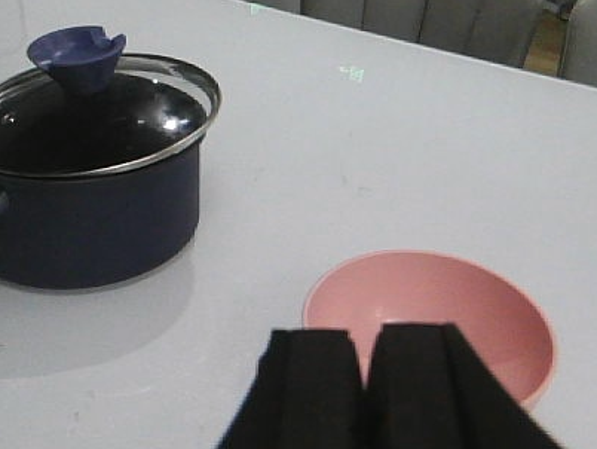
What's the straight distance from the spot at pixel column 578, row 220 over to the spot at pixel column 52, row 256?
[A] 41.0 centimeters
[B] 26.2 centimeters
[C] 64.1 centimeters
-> A
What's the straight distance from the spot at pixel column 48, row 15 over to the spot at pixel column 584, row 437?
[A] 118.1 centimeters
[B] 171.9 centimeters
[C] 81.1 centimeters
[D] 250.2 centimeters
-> C
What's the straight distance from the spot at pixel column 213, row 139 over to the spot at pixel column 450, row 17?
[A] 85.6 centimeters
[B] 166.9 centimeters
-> A
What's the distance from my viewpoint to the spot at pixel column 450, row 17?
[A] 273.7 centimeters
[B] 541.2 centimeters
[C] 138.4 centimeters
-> C
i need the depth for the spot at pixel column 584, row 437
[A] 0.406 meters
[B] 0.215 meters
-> A
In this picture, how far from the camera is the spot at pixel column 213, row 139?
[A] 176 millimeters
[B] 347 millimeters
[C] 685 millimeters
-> C
